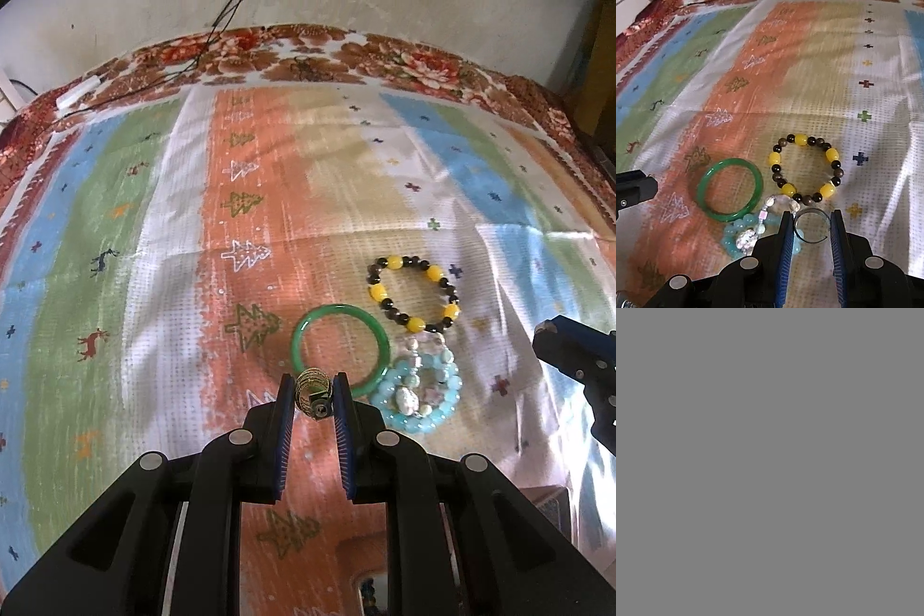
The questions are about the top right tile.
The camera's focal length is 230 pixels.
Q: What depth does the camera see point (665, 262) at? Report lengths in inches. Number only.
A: 8
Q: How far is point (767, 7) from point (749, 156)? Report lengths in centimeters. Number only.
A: 45
